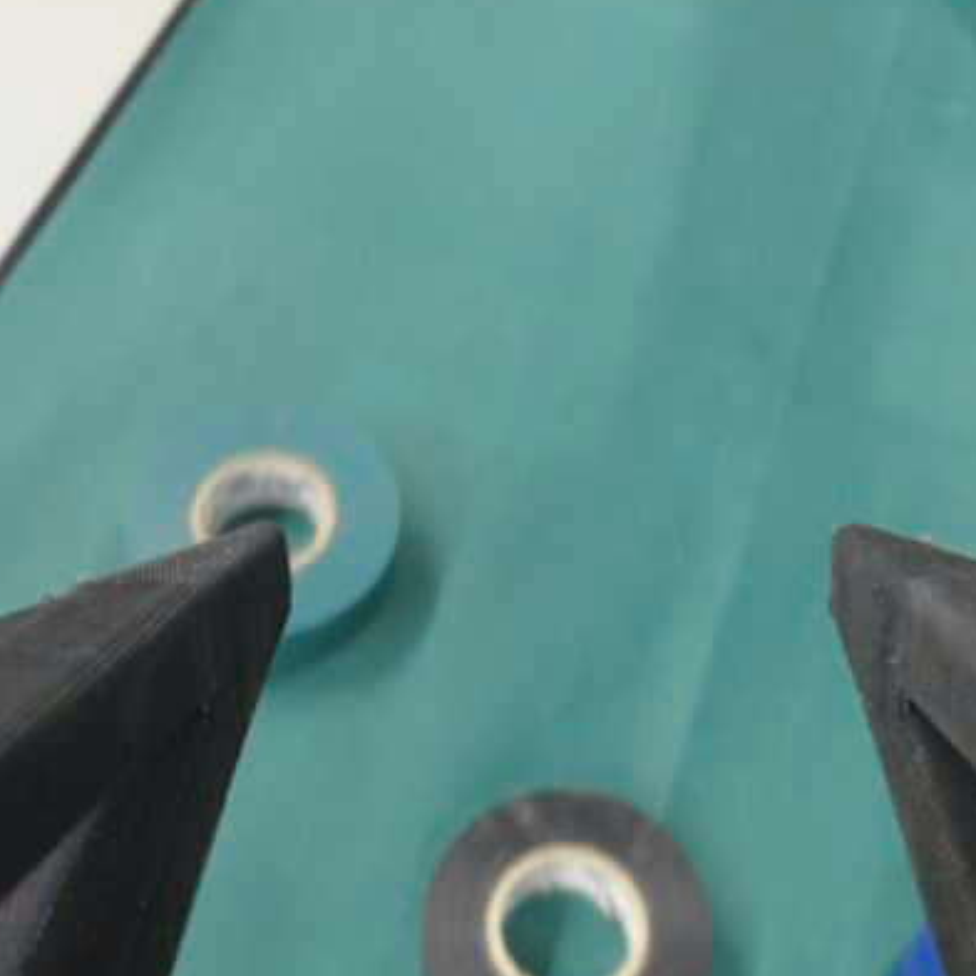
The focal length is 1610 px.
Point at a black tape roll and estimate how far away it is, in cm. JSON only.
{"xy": [589, 845], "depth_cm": 37.3}
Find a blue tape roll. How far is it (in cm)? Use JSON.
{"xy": [271, 460], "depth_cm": 42.6}
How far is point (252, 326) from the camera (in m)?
0.47
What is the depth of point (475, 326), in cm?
47.7
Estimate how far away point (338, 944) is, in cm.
37.0
